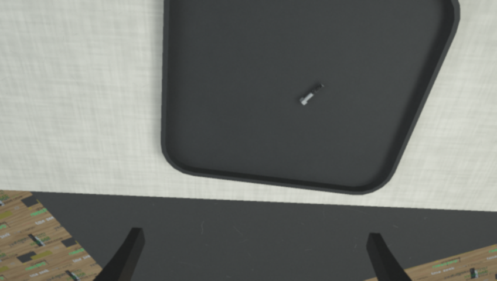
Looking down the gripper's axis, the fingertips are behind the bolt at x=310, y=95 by 9.9 inches.
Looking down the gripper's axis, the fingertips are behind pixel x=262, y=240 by 10.0 inches.
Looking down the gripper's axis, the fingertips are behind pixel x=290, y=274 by 10.0 inches.
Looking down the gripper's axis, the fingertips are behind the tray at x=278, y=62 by 10.1 inches.
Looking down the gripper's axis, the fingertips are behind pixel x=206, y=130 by 9.9 inches.
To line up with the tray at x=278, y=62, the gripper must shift right.
